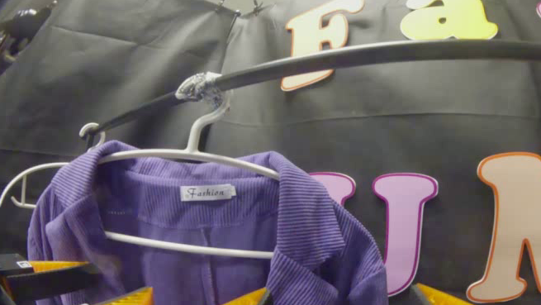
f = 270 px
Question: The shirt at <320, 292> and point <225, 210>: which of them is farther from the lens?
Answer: point <225, 210>

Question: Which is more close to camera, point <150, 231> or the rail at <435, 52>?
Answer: rail at <435, 52>

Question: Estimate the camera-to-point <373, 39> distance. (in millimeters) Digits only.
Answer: 591

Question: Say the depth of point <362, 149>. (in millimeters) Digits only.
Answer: 513

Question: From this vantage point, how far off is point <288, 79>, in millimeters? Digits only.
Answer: 722

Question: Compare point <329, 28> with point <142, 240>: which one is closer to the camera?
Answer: point <142, 240>

